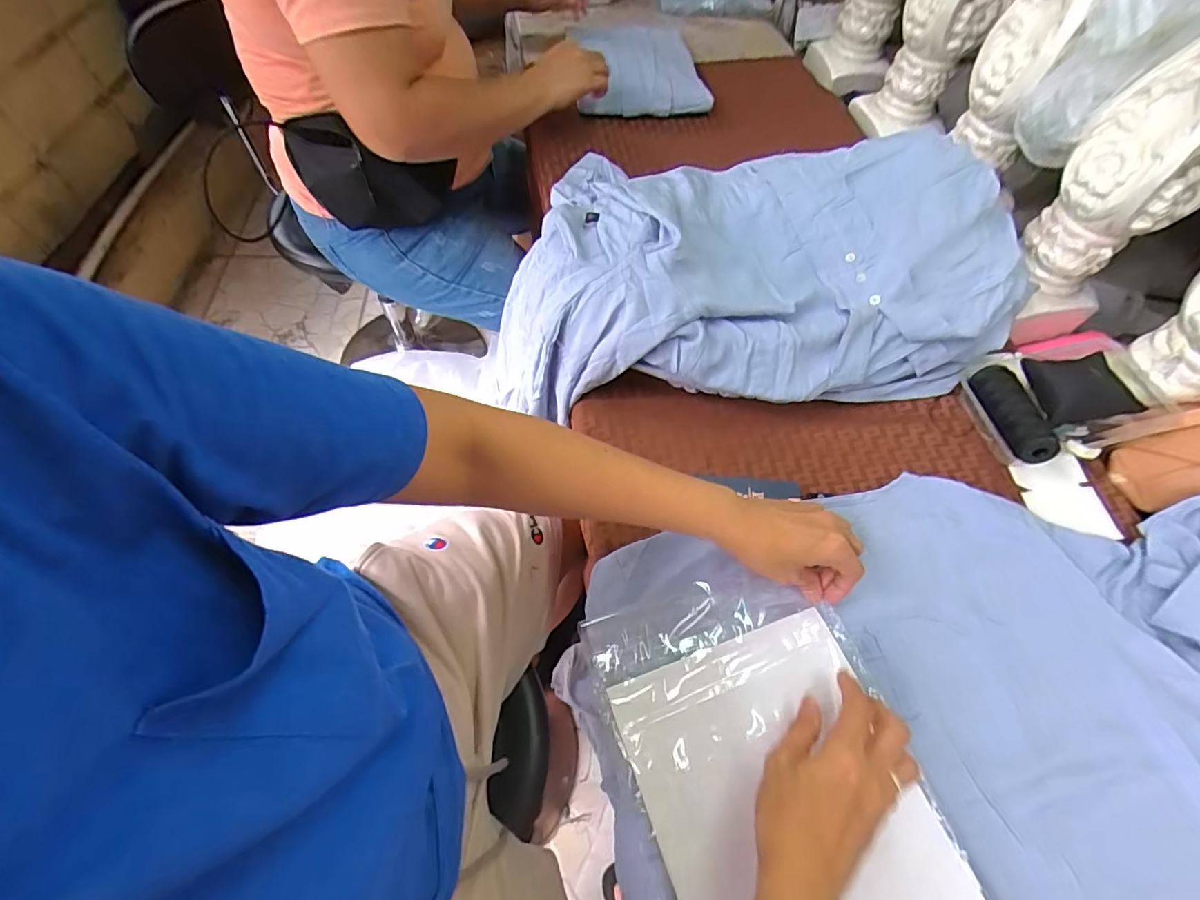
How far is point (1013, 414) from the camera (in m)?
0.511
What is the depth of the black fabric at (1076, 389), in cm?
55.1
